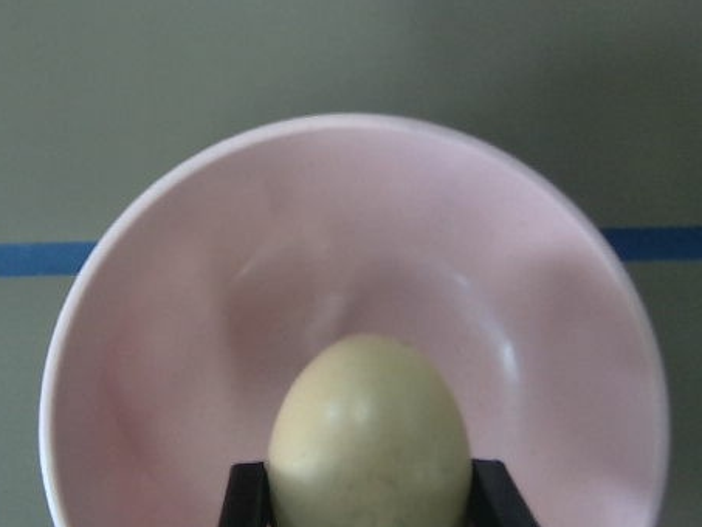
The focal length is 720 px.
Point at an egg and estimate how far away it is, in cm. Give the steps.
Location: (369, 453)
Edge pixels: (268, 475), (470, 475)
Span in pixels = 470 - 268 = 202 px
Physical span ≈ 4.0 cm
Depth = focal length · physical span / span in pixels = 720 · 4.0 / 202 = 14.3 cm
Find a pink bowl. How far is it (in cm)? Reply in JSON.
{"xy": [307, 233], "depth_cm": 19.0}
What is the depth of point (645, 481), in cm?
15.4
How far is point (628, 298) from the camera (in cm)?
15.2
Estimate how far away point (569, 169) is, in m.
0.208
